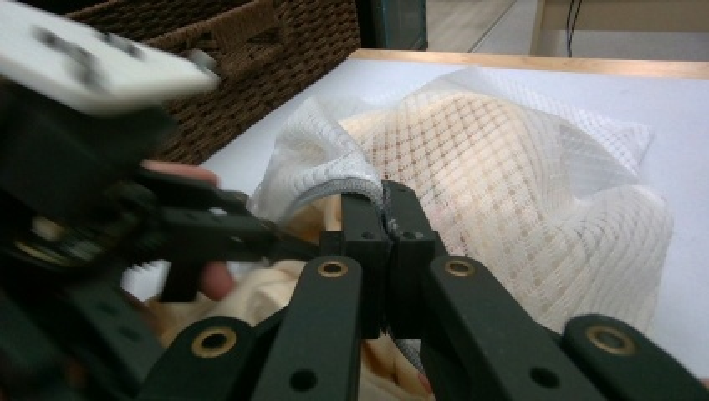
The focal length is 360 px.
Estimate depth: pixel (417,151). A rough figure will do.
=> 17 cm
Based on this photo, what's the distance between pixel (652,17) and pixel (567,45)? A rough figure will do.
=> 23 cm
Which one is closer up, pixel (652,17) or pixel (56,224)?
=> pixel (56,224)
